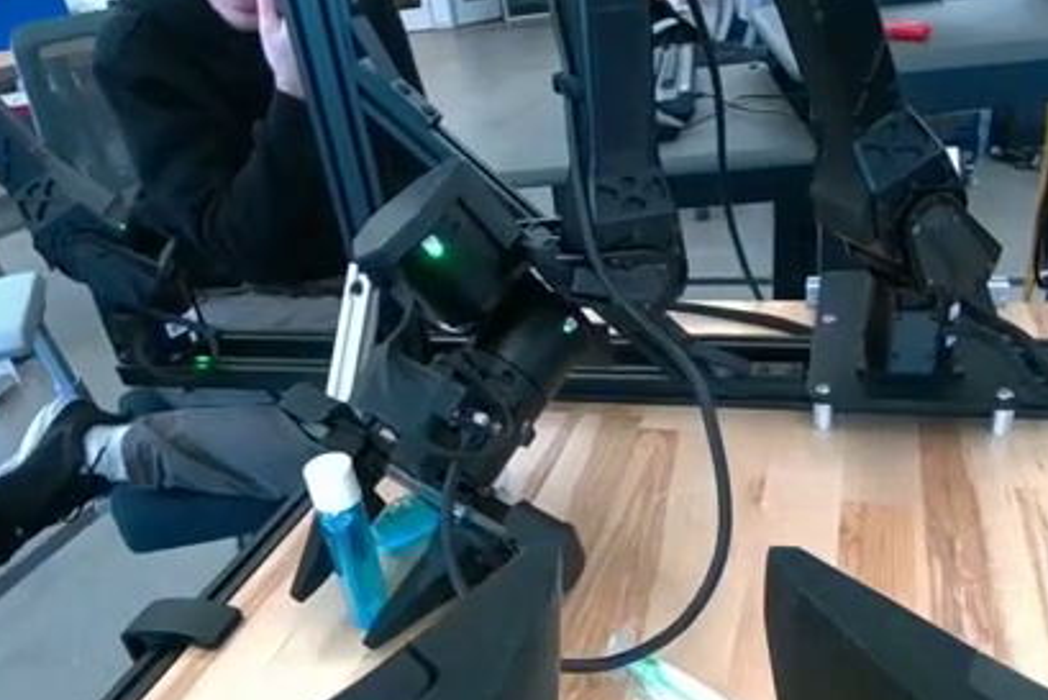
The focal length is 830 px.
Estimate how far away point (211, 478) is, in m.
1.118
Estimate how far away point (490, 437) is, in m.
0.414
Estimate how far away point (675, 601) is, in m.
0.416
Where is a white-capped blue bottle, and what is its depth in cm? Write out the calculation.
Position in the image: (331, 473)
Opposite edges: (324, 454), (371, 625)
Size in pixels = √((371 - 324)² + (625 - 454)²) = 177 px
Actual size ≈ 9.2 cm
Distance = focal length · actual size / size in pixels = 830 · 9.2 / 177 = 43.1 cm
